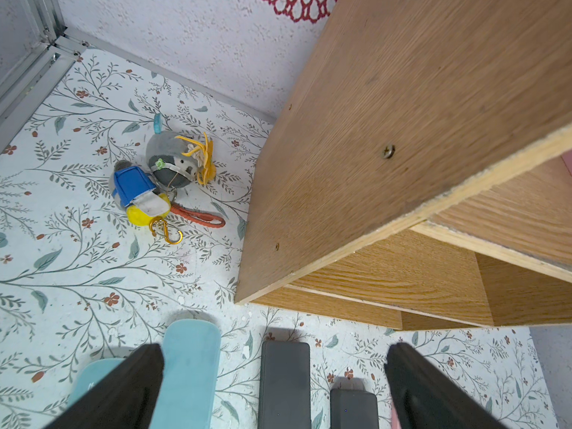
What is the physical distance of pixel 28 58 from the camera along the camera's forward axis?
0.416 metres

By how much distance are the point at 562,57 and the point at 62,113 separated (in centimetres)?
53.0

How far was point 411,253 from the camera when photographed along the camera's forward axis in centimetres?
31.6

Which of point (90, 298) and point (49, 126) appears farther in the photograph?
point (49, 126)

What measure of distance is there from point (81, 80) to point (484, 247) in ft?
1.865

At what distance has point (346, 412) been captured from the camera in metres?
0.356

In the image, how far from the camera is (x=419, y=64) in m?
0.124

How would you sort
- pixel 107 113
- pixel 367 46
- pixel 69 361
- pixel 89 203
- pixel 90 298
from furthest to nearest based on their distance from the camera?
pixel 107 113 > pixel 89 203 > pixel 90 298 > pixel 69 361 > pixel 367 46

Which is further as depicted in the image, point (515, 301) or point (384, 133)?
point (515, 301)

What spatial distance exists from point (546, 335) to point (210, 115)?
91.0cm

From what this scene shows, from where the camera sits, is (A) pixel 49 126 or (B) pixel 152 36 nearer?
(A) pixel 49 126

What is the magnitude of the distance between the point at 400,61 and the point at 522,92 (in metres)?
0.075

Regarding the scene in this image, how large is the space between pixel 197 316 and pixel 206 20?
0.454 meters

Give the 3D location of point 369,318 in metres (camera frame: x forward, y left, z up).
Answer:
(0.430, -0.142, -0.166)

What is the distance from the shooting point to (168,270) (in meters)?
0.352

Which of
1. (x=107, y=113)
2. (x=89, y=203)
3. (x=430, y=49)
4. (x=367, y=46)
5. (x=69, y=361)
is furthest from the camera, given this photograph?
(x=107, y=113)

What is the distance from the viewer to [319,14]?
0.406m

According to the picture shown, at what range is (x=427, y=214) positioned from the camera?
0.107 m

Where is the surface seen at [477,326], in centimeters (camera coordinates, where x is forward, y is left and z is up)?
(33.4, -25.3, -13.9)

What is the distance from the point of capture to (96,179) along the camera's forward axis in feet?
1.179

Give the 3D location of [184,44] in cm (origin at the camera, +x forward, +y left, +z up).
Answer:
(46.3, 18.9, 29.8)

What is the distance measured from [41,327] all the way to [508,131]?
42.7 centimetres

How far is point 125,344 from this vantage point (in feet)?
0.994
